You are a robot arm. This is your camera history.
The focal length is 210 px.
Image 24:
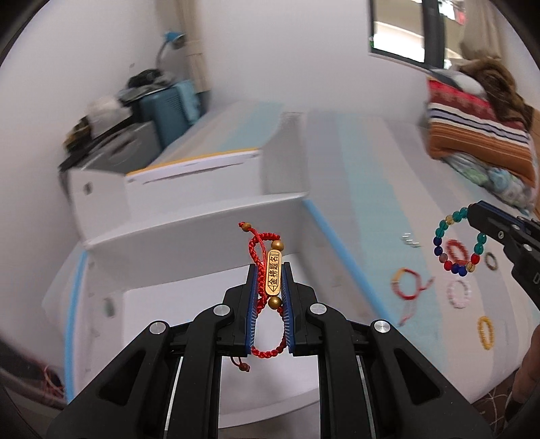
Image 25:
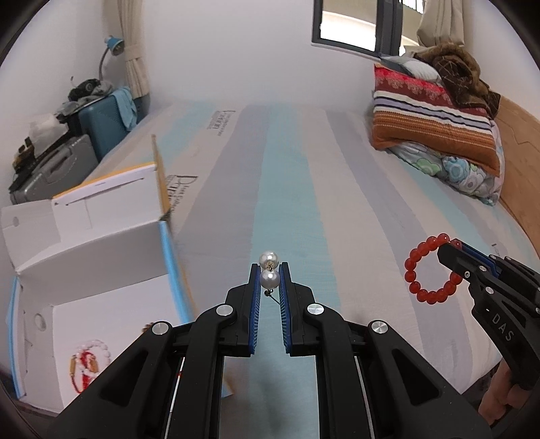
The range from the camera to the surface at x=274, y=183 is 545 millimeters.
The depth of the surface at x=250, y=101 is 1025 millimeters.
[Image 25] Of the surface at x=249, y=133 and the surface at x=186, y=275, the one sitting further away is the surface at x=249, y=133.
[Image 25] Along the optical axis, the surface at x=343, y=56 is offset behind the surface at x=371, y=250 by 435 millimeters.
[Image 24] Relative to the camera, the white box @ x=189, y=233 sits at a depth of 260 millimeters.
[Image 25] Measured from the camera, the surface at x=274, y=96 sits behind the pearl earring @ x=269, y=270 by 891 millimeters.
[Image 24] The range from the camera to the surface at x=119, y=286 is 276 millimeters.
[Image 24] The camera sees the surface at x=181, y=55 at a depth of 838 millimeters.
